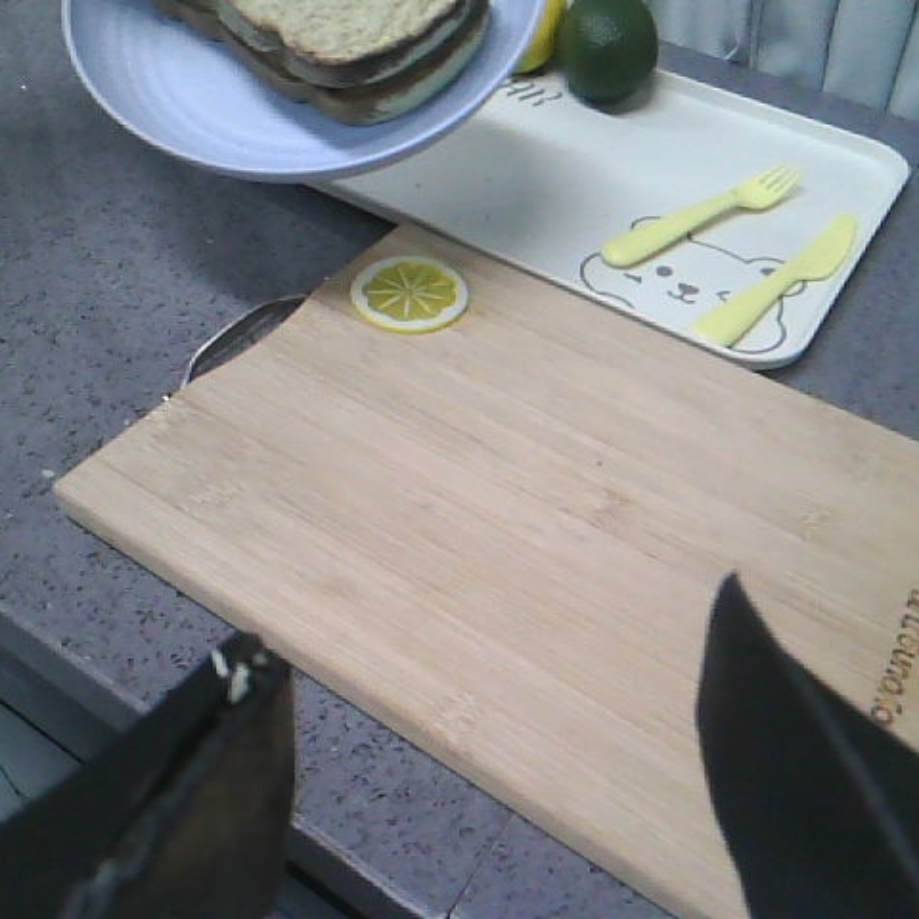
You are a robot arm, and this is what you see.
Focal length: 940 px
Please state where the sandwich is relative to the camera as three numbers (x, y, z) in inches, using axes x forward, y right, z up.
Answer: (16.7, -2.0, 6.7)
